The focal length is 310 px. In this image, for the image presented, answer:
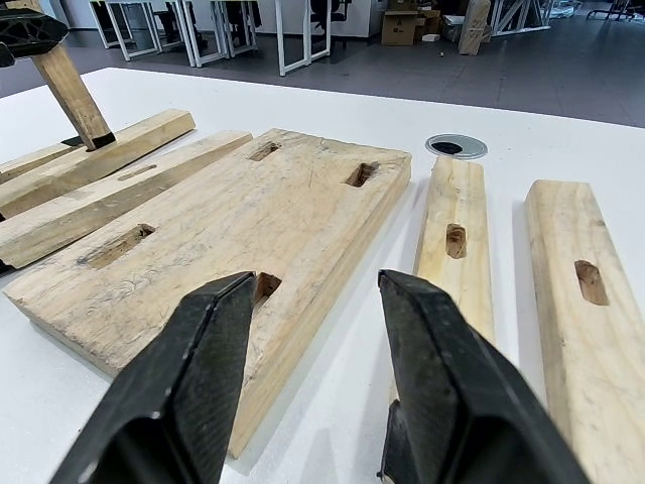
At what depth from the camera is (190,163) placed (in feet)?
0.867

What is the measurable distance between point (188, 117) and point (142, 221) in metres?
0.226

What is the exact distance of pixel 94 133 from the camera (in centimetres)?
27.7

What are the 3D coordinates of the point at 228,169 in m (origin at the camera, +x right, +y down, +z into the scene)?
(-0.072, -0.071, 0.240)

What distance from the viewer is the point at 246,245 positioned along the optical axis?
174 millimetres

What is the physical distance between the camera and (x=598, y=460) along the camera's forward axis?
9.7 cm

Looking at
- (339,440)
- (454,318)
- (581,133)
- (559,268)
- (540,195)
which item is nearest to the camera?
(454,318)

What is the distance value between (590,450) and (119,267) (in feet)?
0.693

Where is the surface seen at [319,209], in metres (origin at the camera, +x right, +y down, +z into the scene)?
(0.000, -0.034, 0.200)

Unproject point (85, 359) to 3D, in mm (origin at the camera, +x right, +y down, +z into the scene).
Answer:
(-118, 49, 153)

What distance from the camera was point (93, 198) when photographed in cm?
22.1

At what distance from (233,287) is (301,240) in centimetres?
9.8

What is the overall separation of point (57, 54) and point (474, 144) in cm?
38.3

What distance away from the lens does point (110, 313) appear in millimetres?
139

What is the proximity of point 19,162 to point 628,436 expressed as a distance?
0.455m

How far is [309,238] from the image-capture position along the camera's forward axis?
0.585 feet

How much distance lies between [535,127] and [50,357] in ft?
1.549

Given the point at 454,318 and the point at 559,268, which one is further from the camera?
the point at 559,268

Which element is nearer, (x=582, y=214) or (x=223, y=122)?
(x=582, y=214)

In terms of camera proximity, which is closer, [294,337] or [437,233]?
[294,337]

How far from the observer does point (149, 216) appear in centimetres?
19.4

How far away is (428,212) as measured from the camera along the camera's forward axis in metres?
0.203

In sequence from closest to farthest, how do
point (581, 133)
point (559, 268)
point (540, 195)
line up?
point (559, 268), point (540, 195), point (581, 133)
